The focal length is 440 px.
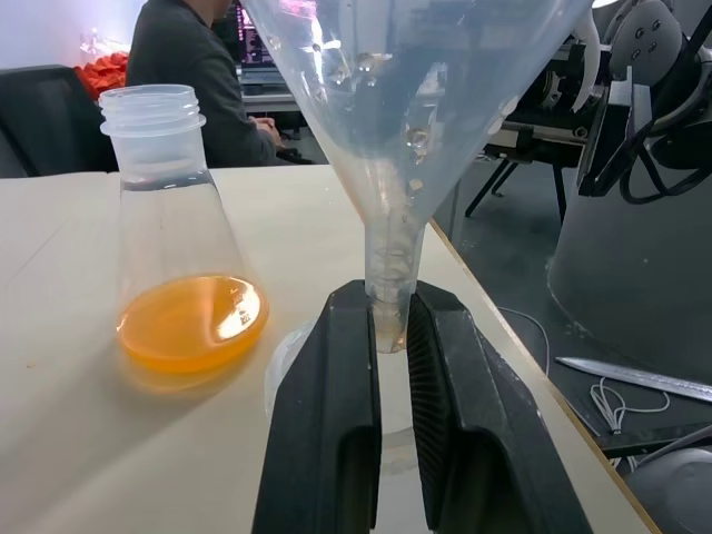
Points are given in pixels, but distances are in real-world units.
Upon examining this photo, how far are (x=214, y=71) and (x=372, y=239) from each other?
913 mm

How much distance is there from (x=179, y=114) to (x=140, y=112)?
0.055 feet

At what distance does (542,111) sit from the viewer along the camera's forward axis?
0.206 m

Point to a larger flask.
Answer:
(184, 246)

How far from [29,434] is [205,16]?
0.973 metres

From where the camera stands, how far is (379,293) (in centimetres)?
9.1

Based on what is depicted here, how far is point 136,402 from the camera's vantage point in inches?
9.26

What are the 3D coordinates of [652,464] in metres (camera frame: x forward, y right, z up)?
(0.387, 0.267, -0.178)

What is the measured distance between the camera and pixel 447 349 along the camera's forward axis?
0.069 m

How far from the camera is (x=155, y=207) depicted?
0.724ft

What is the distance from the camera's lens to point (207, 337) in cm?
24.9

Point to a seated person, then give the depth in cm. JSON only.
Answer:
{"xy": [190, 67], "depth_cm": 84.4}

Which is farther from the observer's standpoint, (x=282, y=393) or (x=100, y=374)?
(x=100, y=374)

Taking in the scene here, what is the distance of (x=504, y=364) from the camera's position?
6.8 cm

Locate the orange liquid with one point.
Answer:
(191, 323)

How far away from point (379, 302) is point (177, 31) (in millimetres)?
940

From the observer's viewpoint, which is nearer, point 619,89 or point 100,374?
point 619,89

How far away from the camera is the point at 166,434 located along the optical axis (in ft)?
0.718

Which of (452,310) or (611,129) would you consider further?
(611,129)

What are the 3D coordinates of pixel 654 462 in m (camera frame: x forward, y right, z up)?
(0.386, 0.268, -0.176)
